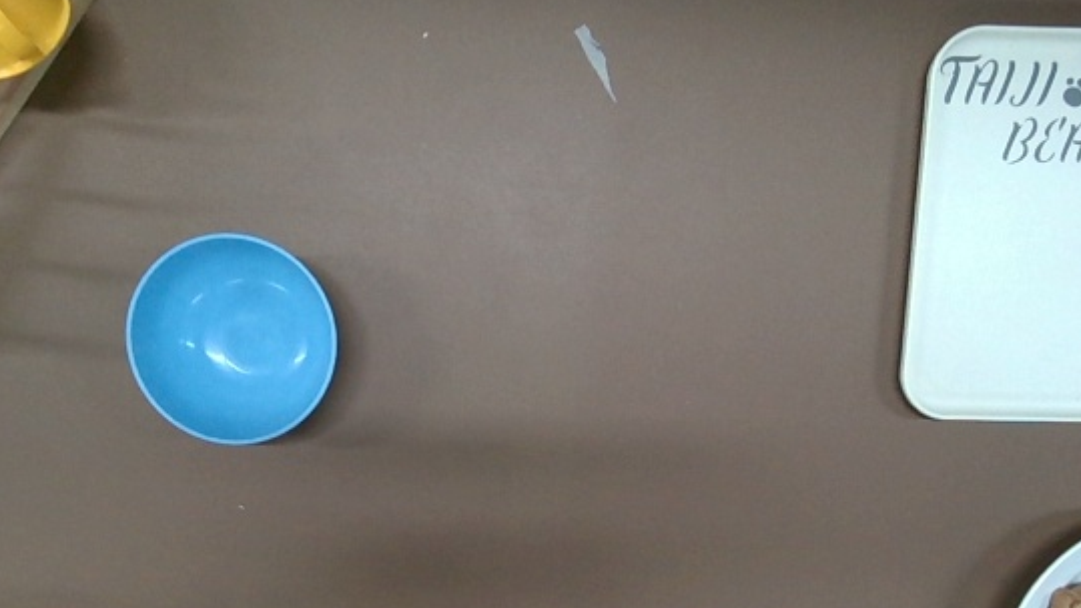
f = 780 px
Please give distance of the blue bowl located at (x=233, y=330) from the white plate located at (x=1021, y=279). 0.550 meters.
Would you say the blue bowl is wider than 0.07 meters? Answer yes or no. Yes.
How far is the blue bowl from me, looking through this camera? 0.532 meters.
